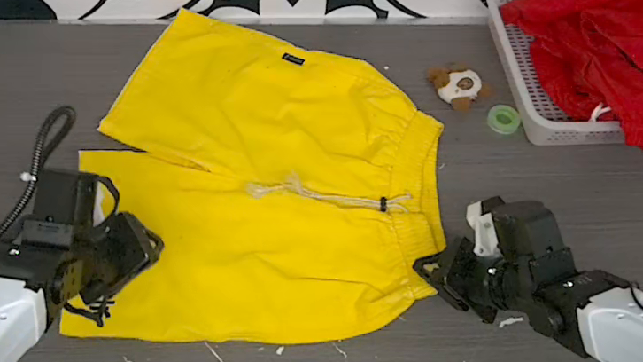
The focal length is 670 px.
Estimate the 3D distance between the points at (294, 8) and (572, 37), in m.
0.489
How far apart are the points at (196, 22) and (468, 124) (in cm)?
51.8
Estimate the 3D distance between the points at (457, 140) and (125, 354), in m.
0.591
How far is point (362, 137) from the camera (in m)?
1.071
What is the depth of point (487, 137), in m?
1.104
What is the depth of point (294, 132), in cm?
107.6
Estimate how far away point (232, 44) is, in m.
1.210
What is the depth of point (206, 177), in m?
1.022
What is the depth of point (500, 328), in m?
0.887
